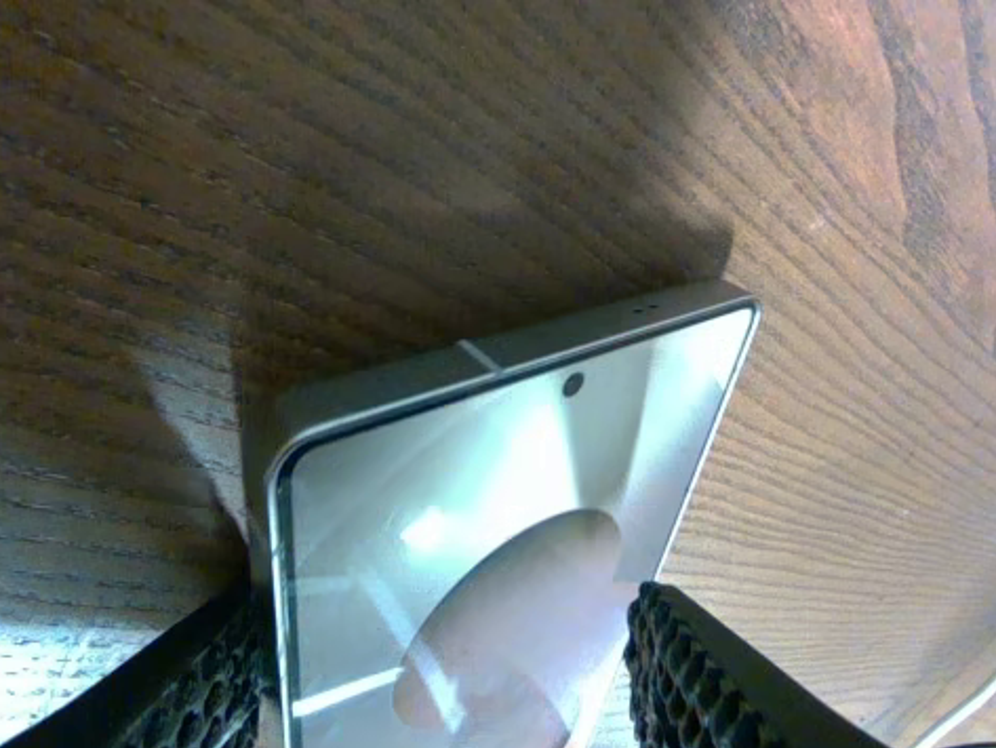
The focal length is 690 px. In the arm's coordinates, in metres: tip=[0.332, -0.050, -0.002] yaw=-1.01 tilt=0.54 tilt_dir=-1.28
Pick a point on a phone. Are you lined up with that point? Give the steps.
Phone: pixel (474, 473)
Going straight down, the gripper lands at: (435, 611)
Gap right in the image: about 0.005 m
Gap up in the image: about 0.024 m
Image right, in the arm's axes = (cos(yaw), sin(yaw)) = (cos(-1.01), sin(-1.01)) = (0.532, -0.847)
Image up, in the arm's axes = (-sin(yaw), cos(yaw)) = (0.847, 0.532)
Move = gap right * image right + gap up * image up = 0.005 * (0.532, -0.847) + 0.024 * (0.847, 0.532) = (0.023, 0.009) m
New position = tip + move = (0.332, -0.050) + (0.023, 0.009) = (0.355, -0.041) m
Length of the move = sqrt(0.023^2 + 0.009^2) = 0.025 m
Lined up (within 0.02 m)? 0.025 >= 0.02, so no
